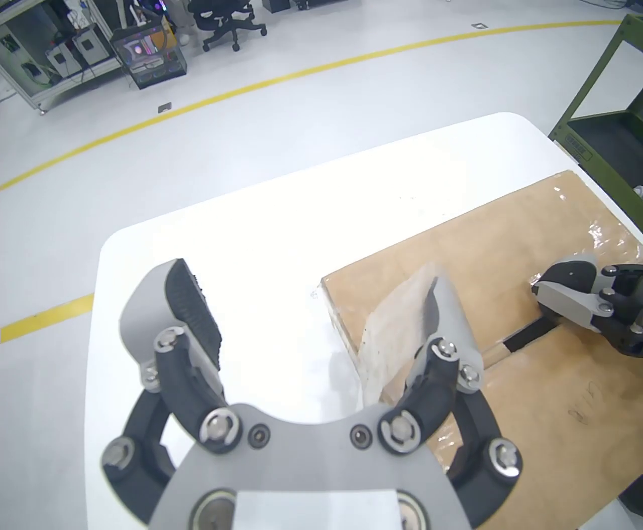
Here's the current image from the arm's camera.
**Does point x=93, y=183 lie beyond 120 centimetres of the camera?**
Yes

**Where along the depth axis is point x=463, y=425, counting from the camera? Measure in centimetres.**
7.8 centimetres

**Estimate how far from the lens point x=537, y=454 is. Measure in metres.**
0.148 metres

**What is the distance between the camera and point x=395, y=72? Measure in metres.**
1.700 metres

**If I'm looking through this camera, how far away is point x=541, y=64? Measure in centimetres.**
160.3 centimetres

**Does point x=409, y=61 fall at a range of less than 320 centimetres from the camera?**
Yes

